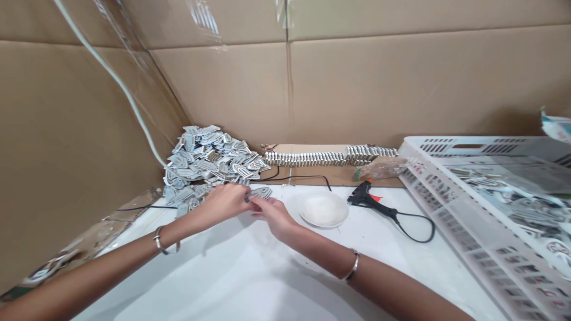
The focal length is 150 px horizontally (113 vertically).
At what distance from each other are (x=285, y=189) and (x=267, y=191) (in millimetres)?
122

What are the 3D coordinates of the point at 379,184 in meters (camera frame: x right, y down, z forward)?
(0.286, 0.095, 0.470)

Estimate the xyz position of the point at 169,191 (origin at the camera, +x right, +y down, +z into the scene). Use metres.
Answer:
(-0.345, 0.122, 0.467)

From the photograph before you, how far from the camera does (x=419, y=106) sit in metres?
0.417

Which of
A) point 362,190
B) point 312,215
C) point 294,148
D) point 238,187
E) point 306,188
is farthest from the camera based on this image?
point 294,148

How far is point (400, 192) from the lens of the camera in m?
0.445

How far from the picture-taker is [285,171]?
54.3 cm

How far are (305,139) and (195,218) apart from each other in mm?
420

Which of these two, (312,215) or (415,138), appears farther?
(415,138)

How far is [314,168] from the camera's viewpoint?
1.801 feet

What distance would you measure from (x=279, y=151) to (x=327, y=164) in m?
0.238

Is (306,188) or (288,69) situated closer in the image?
(288,69)

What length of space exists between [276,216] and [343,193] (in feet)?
0.786

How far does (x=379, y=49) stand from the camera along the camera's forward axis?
0.341 metres

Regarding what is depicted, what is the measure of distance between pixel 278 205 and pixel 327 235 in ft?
0.490

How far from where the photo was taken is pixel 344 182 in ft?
1.565

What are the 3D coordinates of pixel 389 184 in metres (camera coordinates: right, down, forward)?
(0.318, 0.095, 0.472)

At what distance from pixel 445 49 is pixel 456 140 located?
318 mm

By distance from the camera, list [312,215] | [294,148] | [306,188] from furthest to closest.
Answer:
[294,148], [306,188], [312,215]

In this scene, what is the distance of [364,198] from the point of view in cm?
39.9

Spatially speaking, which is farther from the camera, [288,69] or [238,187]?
[288,69]

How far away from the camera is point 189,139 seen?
0.455 metres

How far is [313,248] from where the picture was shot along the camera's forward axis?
0.251 metres
